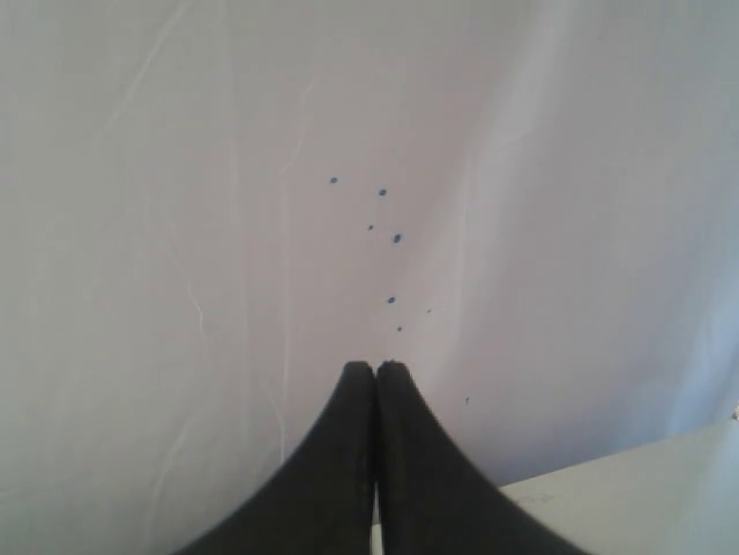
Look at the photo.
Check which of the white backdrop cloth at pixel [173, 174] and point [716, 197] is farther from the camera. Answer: I'd go with point [716, 197].
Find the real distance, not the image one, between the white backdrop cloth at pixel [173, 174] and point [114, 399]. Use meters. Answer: About 0.230 meters, straight-line.
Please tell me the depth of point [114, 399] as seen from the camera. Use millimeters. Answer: The depth is 550 millimeters.
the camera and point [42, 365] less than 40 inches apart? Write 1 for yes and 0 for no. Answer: 1
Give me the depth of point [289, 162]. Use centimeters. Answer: I'd estimate 52.7 centimeters.
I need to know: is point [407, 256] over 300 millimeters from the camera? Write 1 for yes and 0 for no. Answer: 1
